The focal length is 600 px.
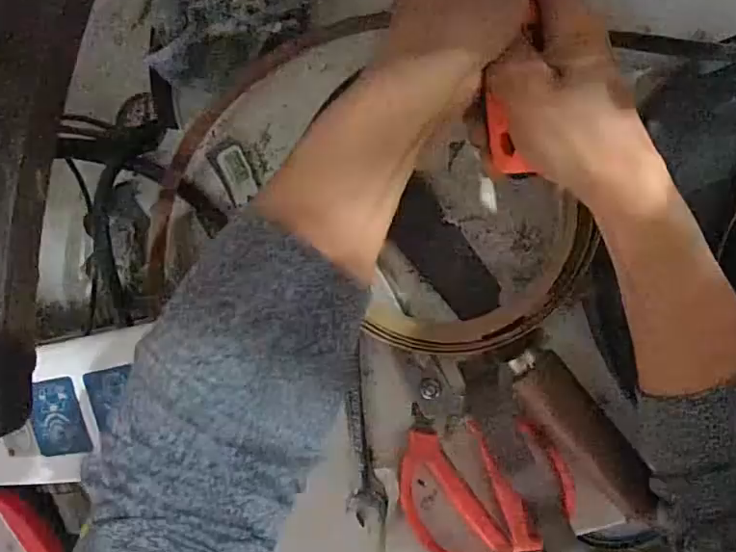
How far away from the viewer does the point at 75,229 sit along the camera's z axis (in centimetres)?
38.6

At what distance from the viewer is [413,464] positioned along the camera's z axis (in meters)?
0.359

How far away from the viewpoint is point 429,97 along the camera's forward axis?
0.724 feet

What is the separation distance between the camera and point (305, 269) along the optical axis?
0.207 metres

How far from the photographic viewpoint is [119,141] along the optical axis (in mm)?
347

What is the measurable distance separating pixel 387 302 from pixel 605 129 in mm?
172

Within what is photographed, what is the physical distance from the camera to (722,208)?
0.293 meters

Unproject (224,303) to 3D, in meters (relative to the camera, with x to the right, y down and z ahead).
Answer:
(-0.051, 0.010, 0.204)

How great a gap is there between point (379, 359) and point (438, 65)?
195mm

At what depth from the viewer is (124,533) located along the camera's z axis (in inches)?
7.05

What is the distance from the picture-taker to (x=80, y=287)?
388 millimetres

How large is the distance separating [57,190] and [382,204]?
0.958 feet

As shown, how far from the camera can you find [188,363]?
0.198 m

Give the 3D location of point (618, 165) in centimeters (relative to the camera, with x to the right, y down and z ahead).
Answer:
(10.4, -4.6, 23.0)

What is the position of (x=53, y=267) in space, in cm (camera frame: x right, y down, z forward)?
(-23.3, -0.3, 39.2)
